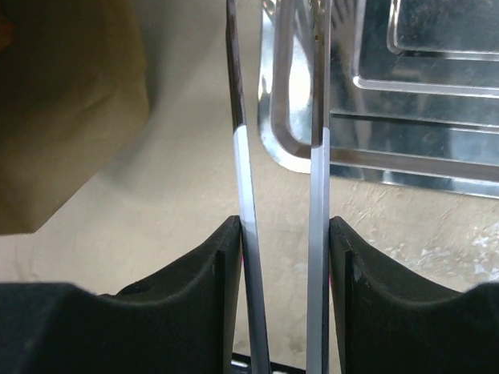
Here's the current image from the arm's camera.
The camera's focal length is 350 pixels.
Question: Moving the brown paper at (46, 110) which way, left or right, would make it less off-centre in the picture?
Answer: right

Question: If someone accidentally deleted half the image and the part of the brown paper at (46, 110) vanished, which half went, right or left?
Answer: left

